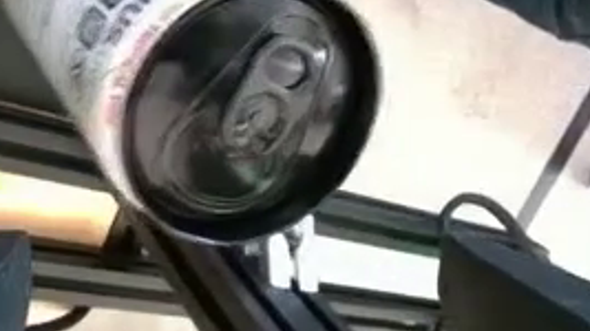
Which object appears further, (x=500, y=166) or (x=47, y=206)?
(x=500, y=166)

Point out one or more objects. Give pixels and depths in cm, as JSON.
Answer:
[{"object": "fallen silver soda can", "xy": [173, 62], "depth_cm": 12.0}]

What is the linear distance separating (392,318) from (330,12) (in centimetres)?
31.5

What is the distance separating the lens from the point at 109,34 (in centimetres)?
12.4

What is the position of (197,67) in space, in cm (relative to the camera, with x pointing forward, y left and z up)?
(12.3, 1.7, 1.7)

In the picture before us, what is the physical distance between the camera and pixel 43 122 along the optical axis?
279mm

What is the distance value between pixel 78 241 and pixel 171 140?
0.203 meters

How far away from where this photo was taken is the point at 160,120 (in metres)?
0.124

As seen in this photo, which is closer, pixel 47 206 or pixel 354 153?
pixel 354 153

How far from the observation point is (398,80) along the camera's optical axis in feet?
5.285

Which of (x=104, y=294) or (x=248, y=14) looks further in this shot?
(x=104, y=294)

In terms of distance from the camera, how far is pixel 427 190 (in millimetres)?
1840

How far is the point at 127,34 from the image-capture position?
0.121 m

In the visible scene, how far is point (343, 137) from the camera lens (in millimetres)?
143

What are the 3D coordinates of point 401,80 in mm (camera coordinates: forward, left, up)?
(1615, -221, 187)

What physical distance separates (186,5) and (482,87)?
5.622ft

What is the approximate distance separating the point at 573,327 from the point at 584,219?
2285 millimetres

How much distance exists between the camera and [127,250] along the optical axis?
329 millimetres
